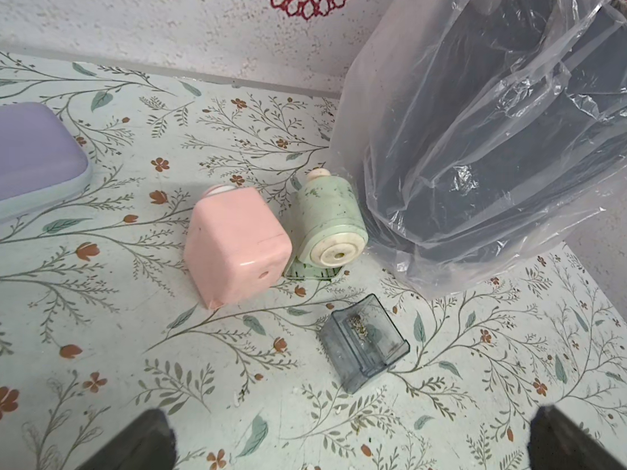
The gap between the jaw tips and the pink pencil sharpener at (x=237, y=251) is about 18.5cm.
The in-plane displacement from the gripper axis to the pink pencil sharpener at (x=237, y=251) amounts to 8.4cm left and 5.2cm down.
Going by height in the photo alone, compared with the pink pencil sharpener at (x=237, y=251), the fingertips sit lower.
